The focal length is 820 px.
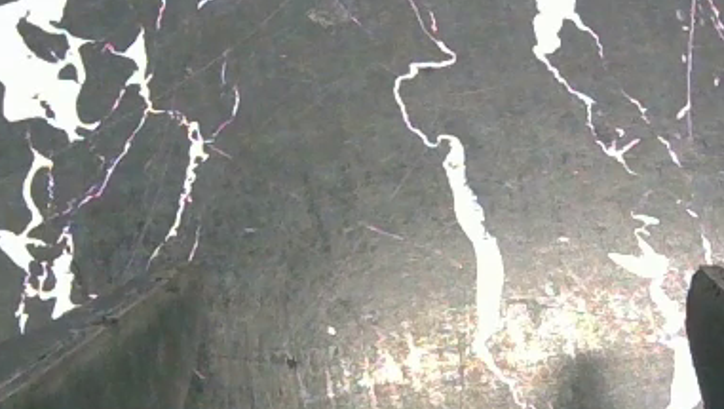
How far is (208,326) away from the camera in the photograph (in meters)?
0.177

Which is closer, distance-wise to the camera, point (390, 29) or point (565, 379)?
point (565, 379)

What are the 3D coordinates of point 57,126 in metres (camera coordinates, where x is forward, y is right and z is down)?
(0.192, -0.067, -0.018)

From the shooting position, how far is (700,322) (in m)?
0.140

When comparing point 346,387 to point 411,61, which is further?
point 411,61

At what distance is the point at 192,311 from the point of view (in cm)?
15.3

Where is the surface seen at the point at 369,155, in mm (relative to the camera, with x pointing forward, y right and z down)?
(191, 2, -12)

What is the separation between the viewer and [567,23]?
204 millimetres

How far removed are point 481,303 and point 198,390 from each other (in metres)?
0.062

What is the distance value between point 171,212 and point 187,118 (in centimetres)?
2.3

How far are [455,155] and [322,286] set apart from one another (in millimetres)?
43

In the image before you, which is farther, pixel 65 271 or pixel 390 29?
pixel 390 29

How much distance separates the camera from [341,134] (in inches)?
7.59

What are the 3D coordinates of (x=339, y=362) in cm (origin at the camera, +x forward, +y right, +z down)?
(17.5, -0.4, 3.3)

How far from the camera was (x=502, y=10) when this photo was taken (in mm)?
205

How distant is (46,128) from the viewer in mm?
192

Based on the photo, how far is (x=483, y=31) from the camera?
0.203m

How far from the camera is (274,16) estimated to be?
0.203 metres

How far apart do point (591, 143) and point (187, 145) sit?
94mm

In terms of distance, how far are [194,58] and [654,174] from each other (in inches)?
4.44
